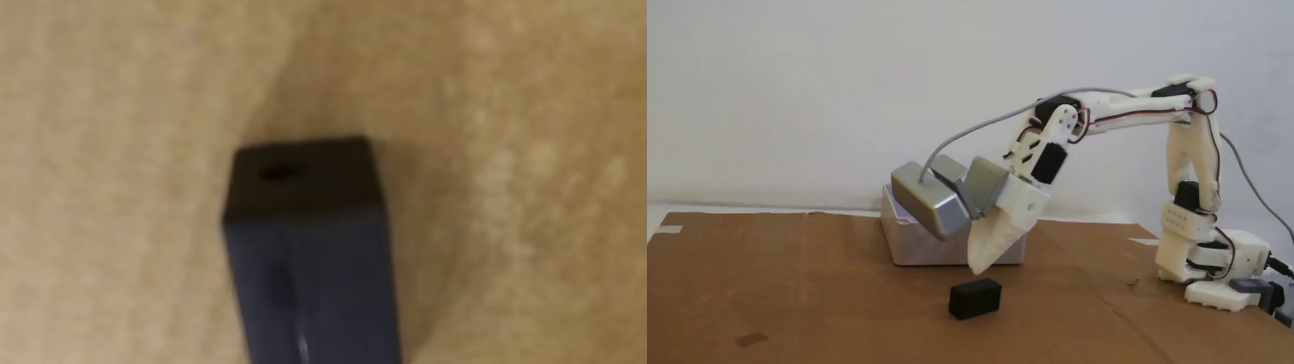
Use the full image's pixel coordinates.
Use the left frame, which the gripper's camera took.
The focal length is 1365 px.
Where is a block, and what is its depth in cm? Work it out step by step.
Position in the image: (319, 290)
Edges: (243, 322), (397, 308)
Size in pixels = √((397 − 243)² + (322 − 308)²) = 155 px
True size ≈ 1.5 cm
Distance from the camera = focal length × true size / size in pixels = 1365 × 1.5 / 155 = 13.2 cm
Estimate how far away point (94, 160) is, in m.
0.146
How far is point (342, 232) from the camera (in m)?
0.129
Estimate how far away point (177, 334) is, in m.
0.155
